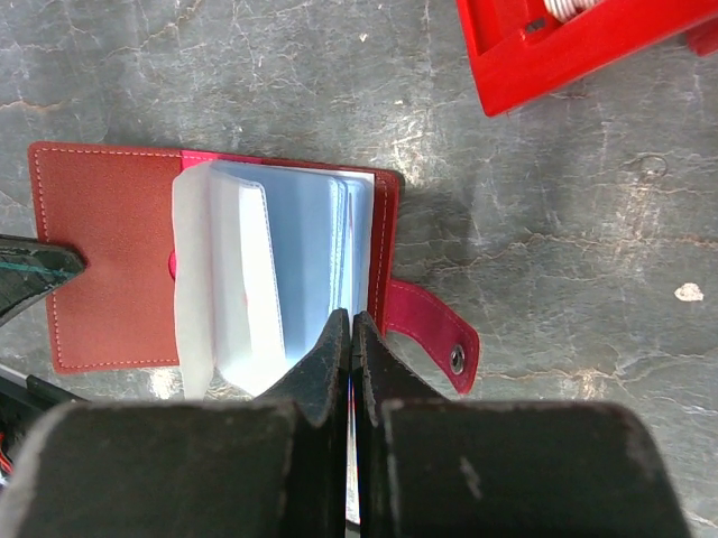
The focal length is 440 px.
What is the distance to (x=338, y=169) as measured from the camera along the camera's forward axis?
0.558 feet

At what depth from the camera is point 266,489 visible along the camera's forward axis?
3.1 cm

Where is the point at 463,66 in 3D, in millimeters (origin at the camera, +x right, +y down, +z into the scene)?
(35, -67, 144)

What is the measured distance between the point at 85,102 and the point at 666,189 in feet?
0.821

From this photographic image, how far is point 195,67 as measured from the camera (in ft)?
0.608

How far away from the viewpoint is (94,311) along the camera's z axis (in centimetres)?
19.9

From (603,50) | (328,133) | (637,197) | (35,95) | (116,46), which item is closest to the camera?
(603,50)

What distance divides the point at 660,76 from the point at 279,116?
0.421 ft

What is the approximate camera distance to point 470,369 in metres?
0.158

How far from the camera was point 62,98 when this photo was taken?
0.222 meters

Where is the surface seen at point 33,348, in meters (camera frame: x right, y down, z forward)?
(-0.220, 0.053, 0.296)

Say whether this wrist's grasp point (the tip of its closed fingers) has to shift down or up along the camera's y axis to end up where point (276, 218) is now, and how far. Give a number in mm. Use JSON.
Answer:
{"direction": "up", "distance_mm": 39}

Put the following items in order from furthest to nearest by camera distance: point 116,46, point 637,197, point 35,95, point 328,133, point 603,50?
point 35,95 → point 116,46 → point 328,133 → point 637,197 → point 603,50

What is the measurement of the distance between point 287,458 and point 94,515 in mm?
13

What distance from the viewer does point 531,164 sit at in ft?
0.472

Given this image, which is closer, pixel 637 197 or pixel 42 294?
pixel 637 197

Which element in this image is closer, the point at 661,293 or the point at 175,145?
the point at 661,293

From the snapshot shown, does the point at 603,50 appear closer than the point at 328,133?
Yes

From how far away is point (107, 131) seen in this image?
0.216 m

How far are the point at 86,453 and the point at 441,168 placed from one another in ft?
0.467

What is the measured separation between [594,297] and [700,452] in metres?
0.063

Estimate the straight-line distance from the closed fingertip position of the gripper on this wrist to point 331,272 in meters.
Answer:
0.031

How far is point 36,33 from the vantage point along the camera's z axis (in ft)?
0.711

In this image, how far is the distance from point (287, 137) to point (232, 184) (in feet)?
0.106

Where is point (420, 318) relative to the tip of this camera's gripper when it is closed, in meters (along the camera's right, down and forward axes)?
(0.026, 0.001, 0.019)

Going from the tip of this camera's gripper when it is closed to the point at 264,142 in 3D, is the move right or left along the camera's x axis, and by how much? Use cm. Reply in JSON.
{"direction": "left", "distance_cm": 3.6}

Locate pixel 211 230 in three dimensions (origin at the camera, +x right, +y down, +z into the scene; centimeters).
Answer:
(-6.8, -1.9, 20.4)
